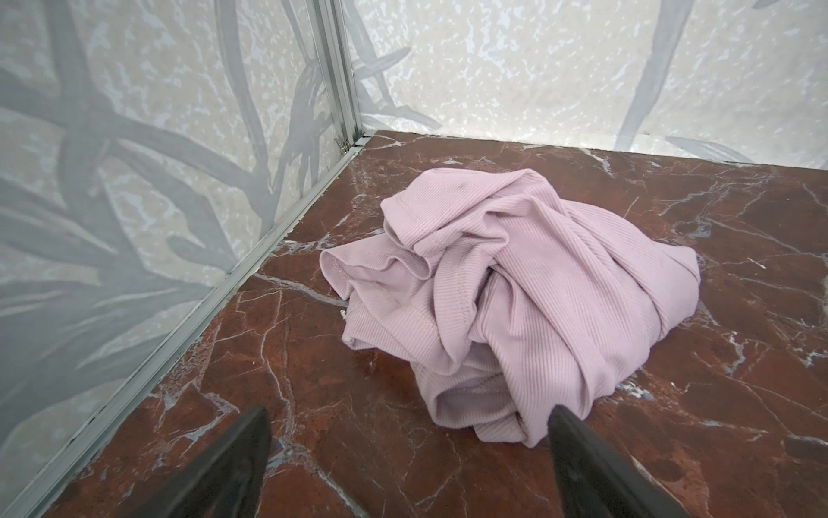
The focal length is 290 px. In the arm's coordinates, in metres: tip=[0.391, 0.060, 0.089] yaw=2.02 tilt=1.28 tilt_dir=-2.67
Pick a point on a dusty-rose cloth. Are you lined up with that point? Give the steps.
Dusty-rose cloth: at (507, 286)
Where the gripper would land if lowered vertically: (421, 485)
Offset right in the image ≈ 0.055 m
Offset up in the image ≈ 0.077 m
Image right, in the arm's axes = (cos(yaw), sin(yaw)) = (cos(2.02), sin(2.02)) = (-0.434, 0.901)
Image up, in the arm's axes = (-sin(yaw), cos(yaw)) = (-0.901, -0.434)
Move = offset right × image right + offset up × image up = 0.055 × (-0.434, 0.901) + 0.077 × (-0.901, -0.434) = (-0.093, 0.016) m
Goal = tip + move = (0.391, 0.060) + (-0.093, 0.016) = (0.298, 0.076) m
Distance to move = √((-0.093)² + 0.016²) = 0.094 m
Lined up (within 0.02 m)? 0.094 ≥ 0.02, so no
